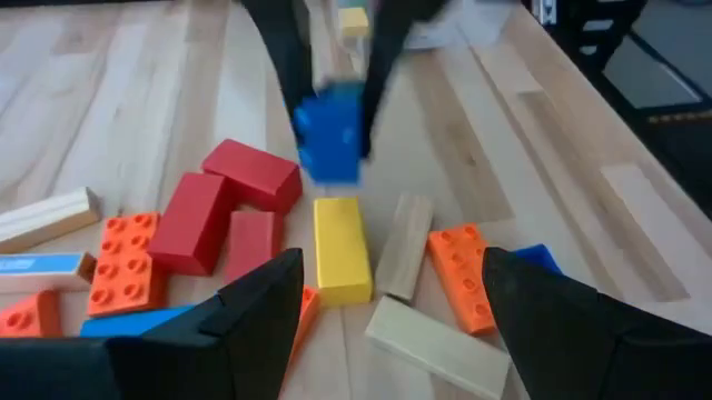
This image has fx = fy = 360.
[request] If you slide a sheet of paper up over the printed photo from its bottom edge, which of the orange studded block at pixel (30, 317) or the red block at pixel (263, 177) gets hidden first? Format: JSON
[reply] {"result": "the orange studded block"}
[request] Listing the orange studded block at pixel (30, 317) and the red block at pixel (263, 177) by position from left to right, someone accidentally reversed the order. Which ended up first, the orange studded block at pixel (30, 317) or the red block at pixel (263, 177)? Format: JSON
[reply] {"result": "the red block"}
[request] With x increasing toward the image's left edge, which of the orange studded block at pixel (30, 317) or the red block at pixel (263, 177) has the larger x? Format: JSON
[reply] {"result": "the orange studded block"}
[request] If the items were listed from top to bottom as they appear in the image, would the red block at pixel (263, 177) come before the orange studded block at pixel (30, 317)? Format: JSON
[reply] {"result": "yes"}
